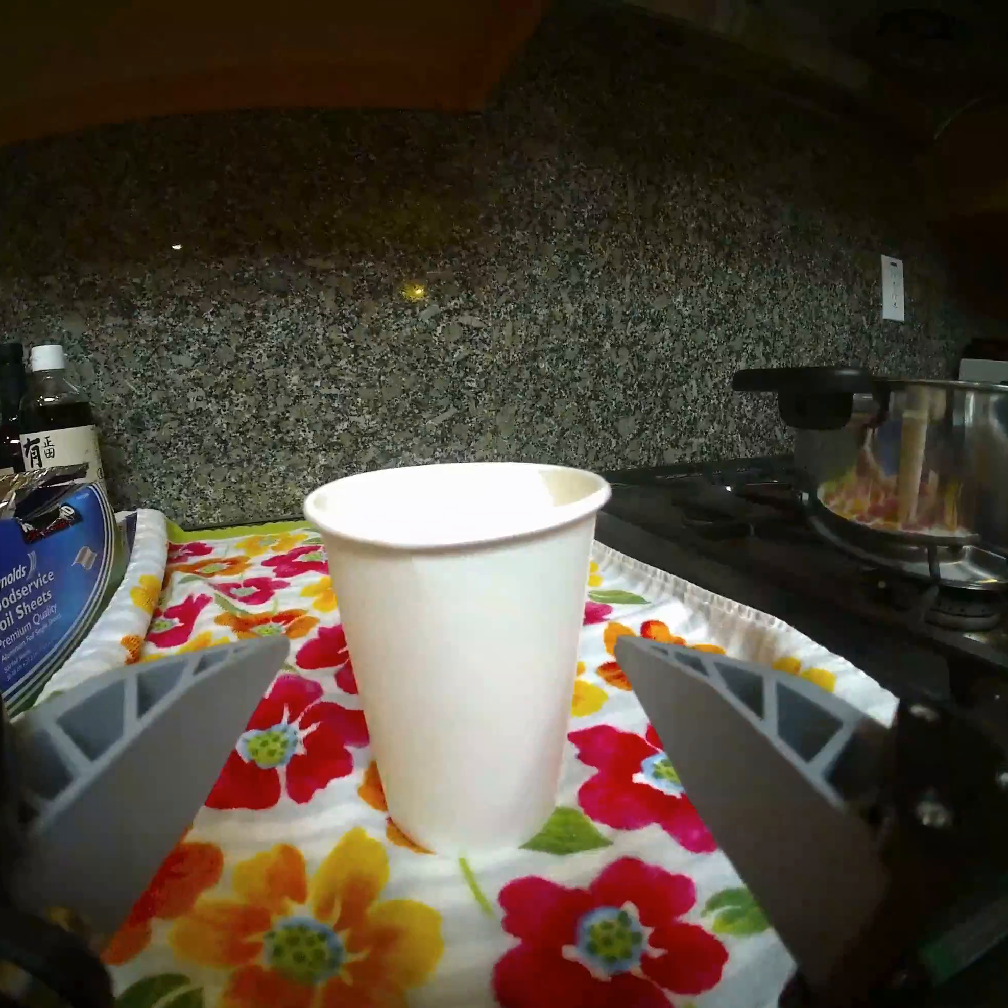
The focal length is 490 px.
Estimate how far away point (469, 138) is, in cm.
52.4
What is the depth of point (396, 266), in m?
0.54
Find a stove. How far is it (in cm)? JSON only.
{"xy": [684, 511], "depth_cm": 42.6}
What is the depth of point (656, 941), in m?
0.10
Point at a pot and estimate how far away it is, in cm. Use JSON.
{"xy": [934, 473], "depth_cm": 21.2}
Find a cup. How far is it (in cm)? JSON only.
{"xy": [457, 564], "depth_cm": 10.5}
